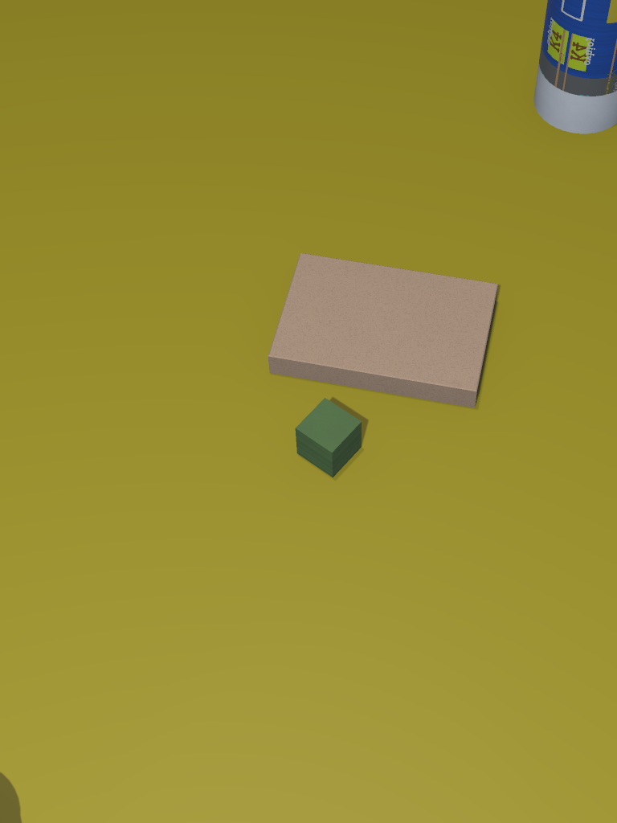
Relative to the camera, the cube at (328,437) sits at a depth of 87.8 cm.
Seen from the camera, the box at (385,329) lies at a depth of 94.0 cm.
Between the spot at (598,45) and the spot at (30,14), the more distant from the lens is the spot at (30,14).
